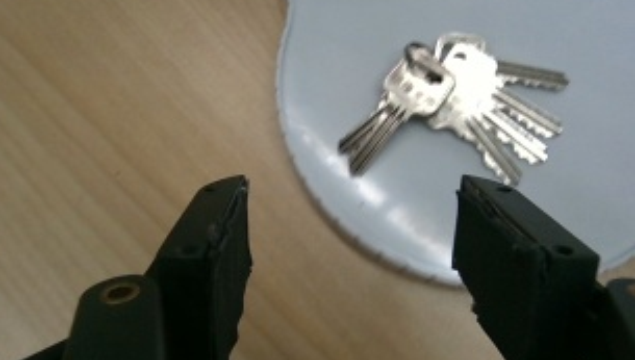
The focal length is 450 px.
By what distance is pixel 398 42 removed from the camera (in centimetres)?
18.9

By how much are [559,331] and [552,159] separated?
11.3 centimetres

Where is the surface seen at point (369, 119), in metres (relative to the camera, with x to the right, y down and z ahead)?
(0.020, -0.024, 0.178)

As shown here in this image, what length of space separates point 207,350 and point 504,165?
136 millimetres

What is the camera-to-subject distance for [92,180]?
19.4cm

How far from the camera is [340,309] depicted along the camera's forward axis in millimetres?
171

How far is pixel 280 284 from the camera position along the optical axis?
176 millimetres

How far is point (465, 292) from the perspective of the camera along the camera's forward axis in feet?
0.557

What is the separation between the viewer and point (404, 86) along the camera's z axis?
18.0cm

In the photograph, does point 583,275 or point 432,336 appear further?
point 432,336

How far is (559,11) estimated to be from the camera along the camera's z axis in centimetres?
18.7

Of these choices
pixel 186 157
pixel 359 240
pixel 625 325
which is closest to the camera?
pixel 625 325

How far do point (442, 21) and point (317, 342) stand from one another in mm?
140

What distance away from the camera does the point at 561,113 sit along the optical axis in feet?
0.574

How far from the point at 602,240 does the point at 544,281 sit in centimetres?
10.9

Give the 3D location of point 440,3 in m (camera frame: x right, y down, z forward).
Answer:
(0.052, -0.075, 0.193)

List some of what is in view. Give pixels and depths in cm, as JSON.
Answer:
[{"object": "grey tray", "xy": [602, 30], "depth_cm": 18.3}, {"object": "keys", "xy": [450, 109], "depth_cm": 17.7}]

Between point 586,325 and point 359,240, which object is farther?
point 359,240
